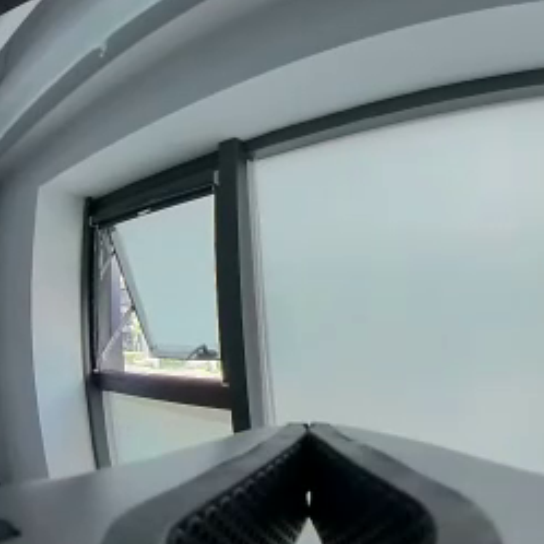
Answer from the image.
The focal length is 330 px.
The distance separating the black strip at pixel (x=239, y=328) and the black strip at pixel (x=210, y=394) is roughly 11.0 inches.
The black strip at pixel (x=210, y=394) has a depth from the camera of 42.3 inches.
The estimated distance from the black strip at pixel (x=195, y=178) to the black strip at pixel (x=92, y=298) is 31.2 inches.
